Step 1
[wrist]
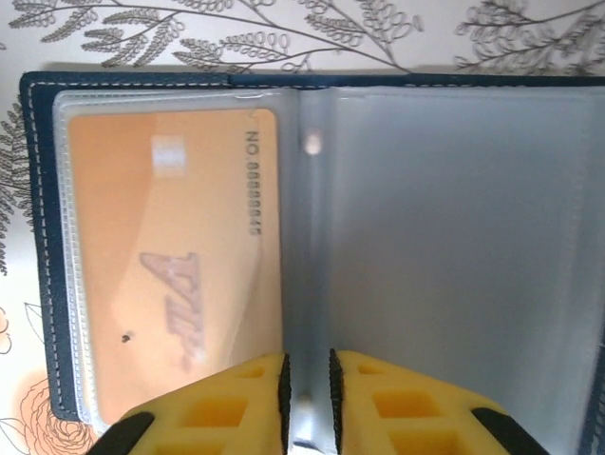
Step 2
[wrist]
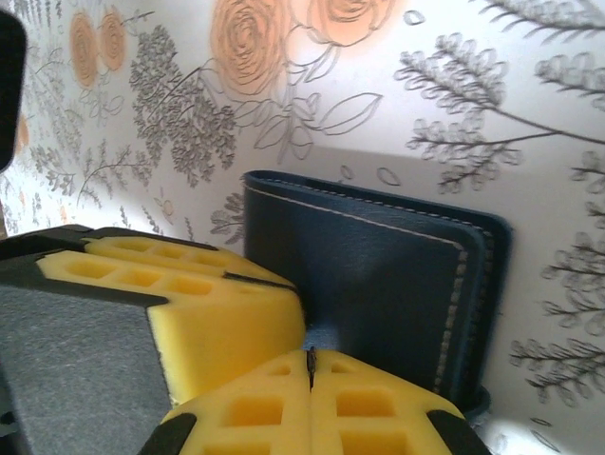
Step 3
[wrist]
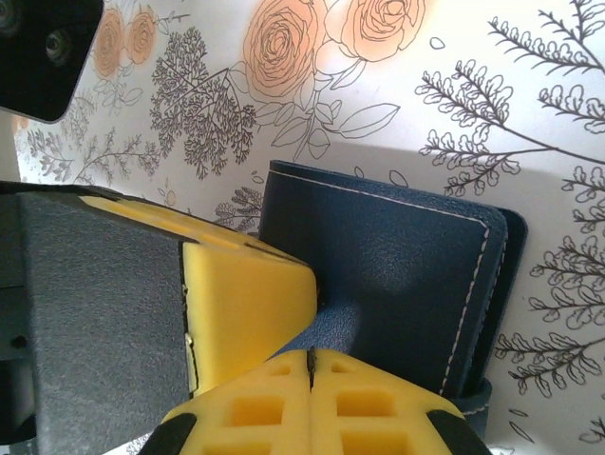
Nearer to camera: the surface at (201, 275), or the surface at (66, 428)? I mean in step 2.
The surface at (66, 428).
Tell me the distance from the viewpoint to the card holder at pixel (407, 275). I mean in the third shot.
0.087 meters.
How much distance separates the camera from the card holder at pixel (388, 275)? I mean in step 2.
0.084 meters.
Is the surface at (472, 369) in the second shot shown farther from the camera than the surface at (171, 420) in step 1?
Yes.
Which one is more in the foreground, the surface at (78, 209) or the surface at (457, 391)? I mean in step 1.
The surface at (457, 391).
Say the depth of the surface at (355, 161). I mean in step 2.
0.102 meters.
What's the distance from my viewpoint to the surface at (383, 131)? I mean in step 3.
0.108 meters.
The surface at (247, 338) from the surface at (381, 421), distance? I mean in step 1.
0.046 meters.
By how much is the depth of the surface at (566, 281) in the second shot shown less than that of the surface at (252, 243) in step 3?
0.037 meters.
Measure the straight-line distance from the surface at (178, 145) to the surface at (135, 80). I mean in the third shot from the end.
0.025 meters.
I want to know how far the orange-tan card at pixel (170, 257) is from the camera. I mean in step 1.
0.096 meters.
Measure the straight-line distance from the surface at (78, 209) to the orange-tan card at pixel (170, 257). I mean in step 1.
0.029 meters.
